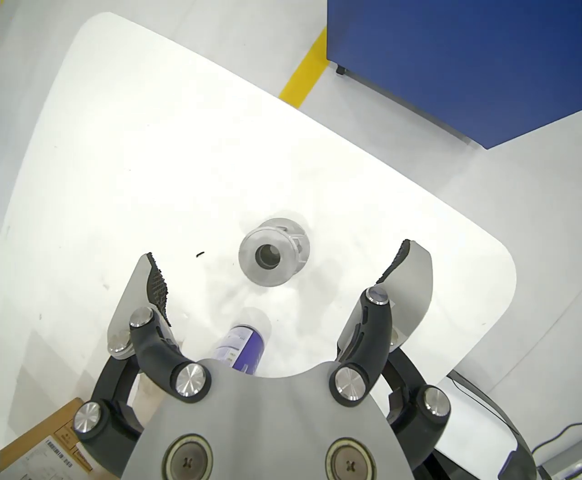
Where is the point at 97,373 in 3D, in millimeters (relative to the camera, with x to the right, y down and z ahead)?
(-259, 190, 288)

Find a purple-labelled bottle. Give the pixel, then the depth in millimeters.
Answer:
(245, 341), 206 millimeters

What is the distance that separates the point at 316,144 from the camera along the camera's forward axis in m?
0.204

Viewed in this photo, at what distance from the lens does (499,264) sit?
0.606 feet

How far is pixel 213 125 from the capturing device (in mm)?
221

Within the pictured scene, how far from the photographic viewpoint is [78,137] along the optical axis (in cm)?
25.5

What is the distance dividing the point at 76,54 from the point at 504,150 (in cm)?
116.6

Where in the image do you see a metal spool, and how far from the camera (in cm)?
[272, 256], 16.5 cm

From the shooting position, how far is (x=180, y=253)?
242 millimetres

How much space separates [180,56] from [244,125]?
10.9cm

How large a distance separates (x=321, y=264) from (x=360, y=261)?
0.121 feet

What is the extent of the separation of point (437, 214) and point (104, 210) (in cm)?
35.9

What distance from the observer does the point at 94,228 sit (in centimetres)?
26.3

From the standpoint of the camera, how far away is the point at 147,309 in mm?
82

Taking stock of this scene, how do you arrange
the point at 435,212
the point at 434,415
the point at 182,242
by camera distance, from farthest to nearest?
the point at 182,242 > the point at 435,212 > the point at 434,415

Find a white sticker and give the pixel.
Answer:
(45, 455)

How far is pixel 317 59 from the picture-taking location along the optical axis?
0.815 m

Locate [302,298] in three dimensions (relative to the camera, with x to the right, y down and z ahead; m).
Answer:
(0.018, 0.063, 0.220)

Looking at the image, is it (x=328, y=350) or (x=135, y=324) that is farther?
(x=328, y=350)

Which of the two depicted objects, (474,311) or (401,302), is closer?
(401,302)
